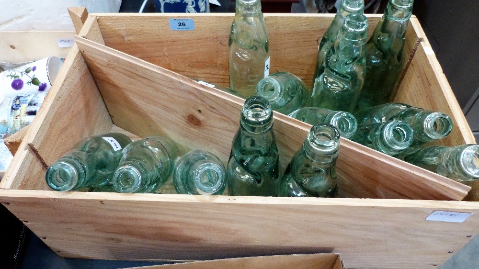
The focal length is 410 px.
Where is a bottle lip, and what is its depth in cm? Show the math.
Pixel: (57, 176)
Endpoints: (46, 176), (84, 172)
Span in the image = sqrt((84 - 46)^2 + (176 - 172)^2) = 38 px
Real span: about 4.1 cm
Depth = focal length * real span / span in the image = 410 * 4.1 / 38 = 44.2 cm
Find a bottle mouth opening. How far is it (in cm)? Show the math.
Pixel: (324, 136)
Endpoints: (308, 133), (338, 140)
Span in the image = sqrt((338 - 308)^2 + (140 - 133)^2) = 31 px
Real span: about 3.1 cm
Depth = focal length * real span / span in the image = 410 * 3.1 / 31 = 41.0 cm
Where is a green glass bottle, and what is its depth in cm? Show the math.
Pixel: (254, 152)
Endpoints: (252, 195), (257, 96)
Span in the image = sqrt((257 - 252)^2 + (195 - 96)^2) = 99 px
Real span: about 11.6 cm
Depth = focal length * real span / span in the image = 410 * 11.6 / 99 = 48.0 cm
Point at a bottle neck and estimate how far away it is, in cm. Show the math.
Pixel: (256, 115)
Endpoints: (256, 96), (256, 133)
Span in the image = 133 - 96 = 37 px
Real span: about 3.8 cm
Depth = focal length * real span / span in the image = 410 * 3.8 / 37 = 42.1 cm
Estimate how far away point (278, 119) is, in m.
0.468
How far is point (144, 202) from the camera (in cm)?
41.8
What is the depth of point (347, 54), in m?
0.505
